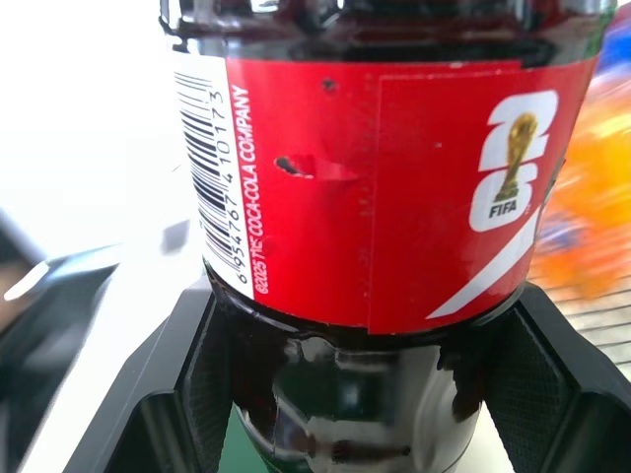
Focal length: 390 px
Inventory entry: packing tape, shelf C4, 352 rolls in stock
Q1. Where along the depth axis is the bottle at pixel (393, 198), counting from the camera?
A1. Approximately 5.3 centimeters.

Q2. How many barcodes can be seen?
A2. One barcode.

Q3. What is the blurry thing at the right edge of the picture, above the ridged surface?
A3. It is something shiny and mostly orange with some blue, too blurry to identify for sure.

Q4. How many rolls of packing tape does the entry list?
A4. 352 rolls

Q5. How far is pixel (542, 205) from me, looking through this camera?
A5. Approximately 6.0 centimeters.

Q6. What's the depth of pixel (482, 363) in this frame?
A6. Approximately 7.1 centimeters.

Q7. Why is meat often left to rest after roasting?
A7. Resting lets the juices settle back through the meat, so less runs out when it is cut.

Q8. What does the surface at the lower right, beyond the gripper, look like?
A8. It is a pale surface with thin dark parallel lines across it.

